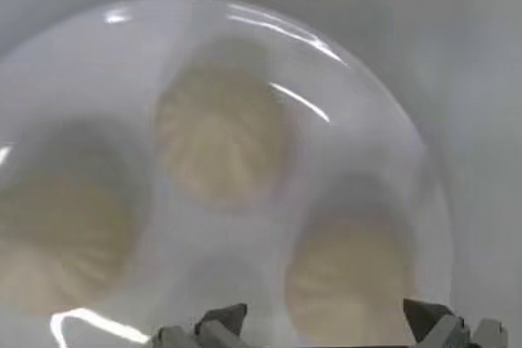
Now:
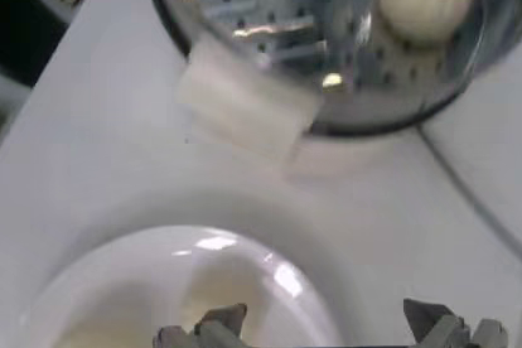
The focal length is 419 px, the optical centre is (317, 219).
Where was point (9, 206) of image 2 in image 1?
out of view
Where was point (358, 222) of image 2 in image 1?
out of view
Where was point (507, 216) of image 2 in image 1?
out of view
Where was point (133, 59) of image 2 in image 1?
out of view
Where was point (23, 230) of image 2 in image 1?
out of view
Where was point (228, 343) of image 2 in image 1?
on the gripper
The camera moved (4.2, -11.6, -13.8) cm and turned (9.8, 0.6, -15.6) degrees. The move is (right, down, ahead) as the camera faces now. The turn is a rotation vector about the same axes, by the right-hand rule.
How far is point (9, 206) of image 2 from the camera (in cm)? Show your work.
In image 1: out of view, so can't triangulate
Depth by eye ≈ 40.2 cm
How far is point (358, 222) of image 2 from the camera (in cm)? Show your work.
In image 1: out of view, so can't triangulate
Depth by eye ≈ 46.6 cm
